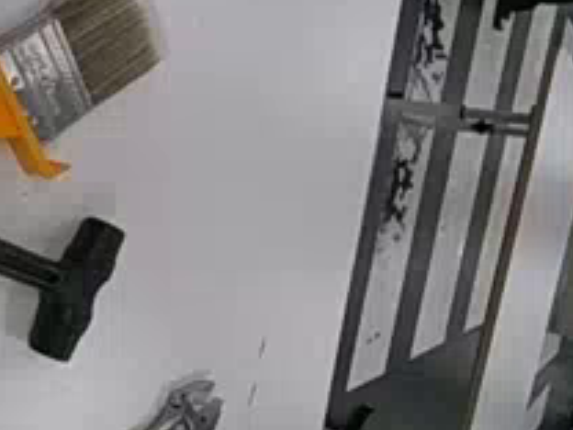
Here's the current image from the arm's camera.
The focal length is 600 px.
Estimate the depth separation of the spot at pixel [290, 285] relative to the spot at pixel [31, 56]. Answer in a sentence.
Relative to the spot at pixel [31, 56], the spot at pixel [290, 285] is further back by 0.25 m.
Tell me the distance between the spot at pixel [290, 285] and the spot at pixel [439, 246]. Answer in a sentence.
The 3D distance between the spot at pixel [290, 285] and the spot at pixel [439, 246] comes to 2.90 m.
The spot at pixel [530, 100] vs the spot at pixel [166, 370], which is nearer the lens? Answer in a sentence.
Comparing how far the spot at pixel [530, 100] and the spot at pixel [166, 370] are from the camera, the nearer is the spot at pixel [166, 370].
